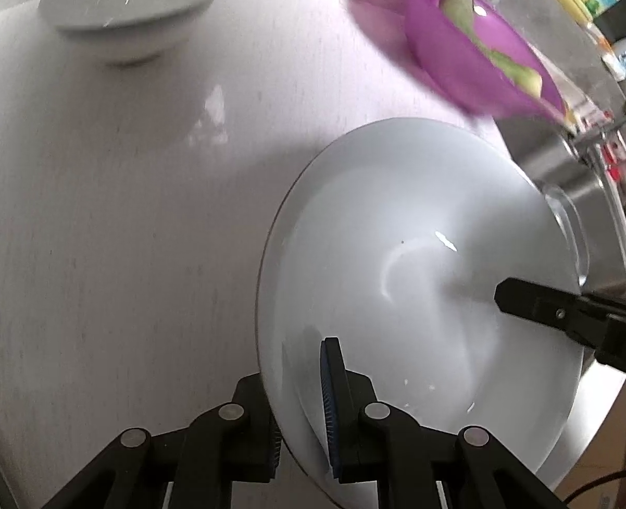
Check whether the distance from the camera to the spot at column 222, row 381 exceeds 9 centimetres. Yes.
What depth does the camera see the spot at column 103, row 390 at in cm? About 13.4 centimetres.
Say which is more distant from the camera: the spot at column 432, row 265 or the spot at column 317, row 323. The spot at column 432, row 265.
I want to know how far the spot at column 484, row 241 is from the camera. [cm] About 19.4 centimetres.
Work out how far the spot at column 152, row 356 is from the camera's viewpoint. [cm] About 14.9 centimetres.
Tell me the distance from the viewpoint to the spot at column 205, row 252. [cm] About 17.2 centimetres.
